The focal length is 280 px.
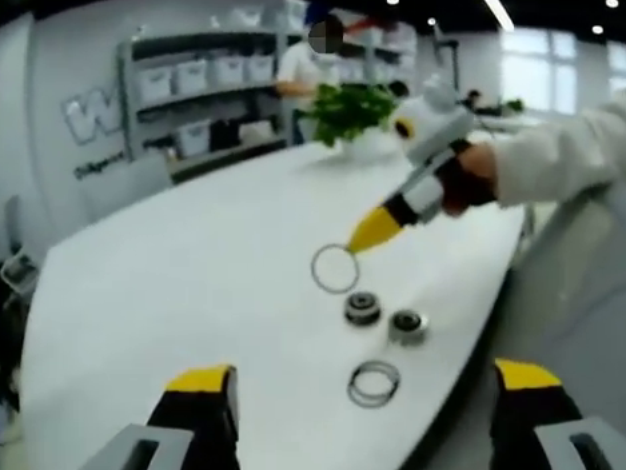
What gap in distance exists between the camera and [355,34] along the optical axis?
291.8 cm

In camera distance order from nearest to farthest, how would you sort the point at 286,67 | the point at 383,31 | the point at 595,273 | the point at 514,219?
the point at 595,273
the point at 514,219
the point at 286,67
the point at 383,31

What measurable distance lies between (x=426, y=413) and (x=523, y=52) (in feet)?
17.56

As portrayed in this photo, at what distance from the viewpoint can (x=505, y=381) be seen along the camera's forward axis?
0.244 feet

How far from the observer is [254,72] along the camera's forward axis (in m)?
2.13

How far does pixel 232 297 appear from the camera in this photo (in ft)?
1.27

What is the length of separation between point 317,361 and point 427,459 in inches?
5.79

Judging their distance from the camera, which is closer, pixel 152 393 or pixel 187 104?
pixel 152 393

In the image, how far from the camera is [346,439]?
0.19 metres

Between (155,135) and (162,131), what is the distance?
0.07 meters

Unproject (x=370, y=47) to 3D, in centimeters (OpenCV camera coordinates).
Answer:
(63.2, -236.1, 294.8)

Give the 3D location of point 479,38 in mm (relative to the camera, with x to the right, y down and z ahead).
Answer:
(2740, -3497, 3417)

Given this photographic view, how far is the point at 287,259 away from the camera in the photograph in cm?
45.8

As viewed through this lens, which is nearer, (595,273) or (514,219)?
(595,273)

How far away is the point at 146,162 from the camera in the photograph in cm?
111.5

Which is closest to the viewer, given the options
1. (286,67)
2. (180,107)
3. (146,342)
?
(146,342)

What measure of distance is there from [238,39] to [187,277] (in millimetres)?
2518

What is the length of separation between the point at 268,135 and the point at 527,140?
2679 millimetres

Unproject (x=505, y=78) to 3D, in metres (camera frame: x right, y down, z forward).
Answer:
(3.084, -2.676, 3.385)

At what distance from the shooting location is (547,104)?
9.895 feet

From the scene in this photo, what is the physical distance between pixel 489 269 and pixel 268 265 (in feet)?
1.11

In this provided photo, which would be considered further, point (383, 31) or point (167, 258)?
point (383, 31)

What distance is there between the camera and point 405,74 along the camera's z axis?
3762 mm
